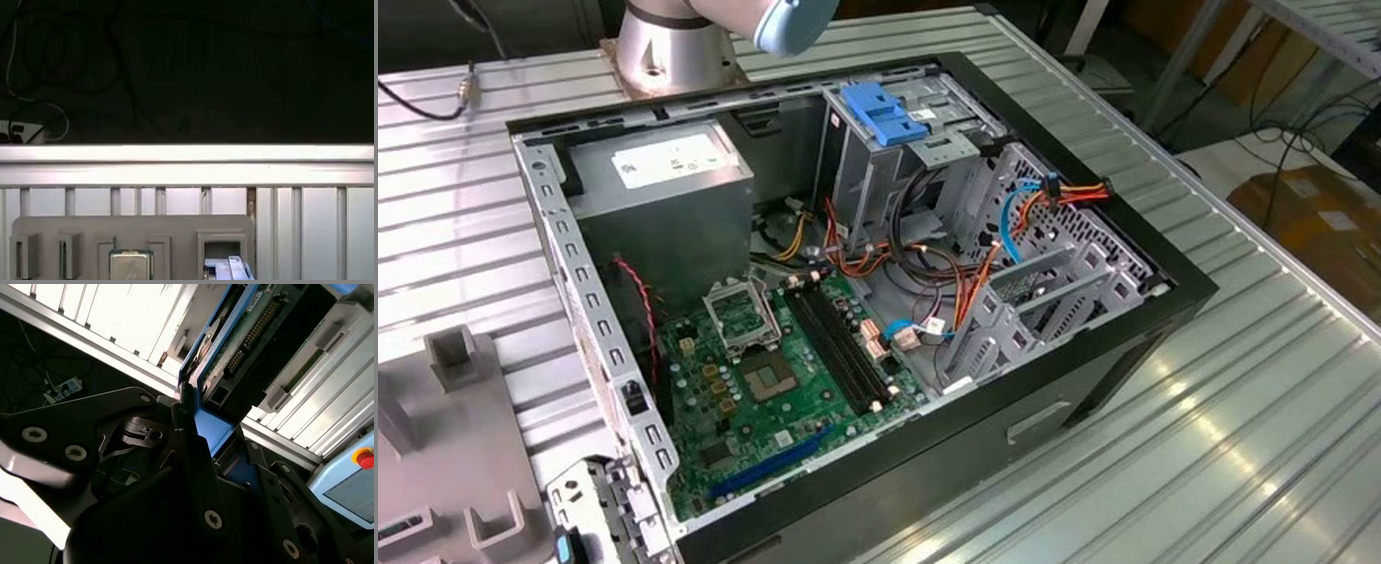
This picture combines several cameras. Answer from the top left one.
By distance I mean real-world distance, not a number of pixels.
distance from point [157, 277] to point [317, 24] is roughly 106.6 cm
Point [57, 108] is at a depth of 125.2 cm.
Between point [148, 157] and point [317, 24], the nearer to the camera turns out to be point [148, 157].
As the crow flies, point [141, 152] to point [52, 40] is 99.7 cm.
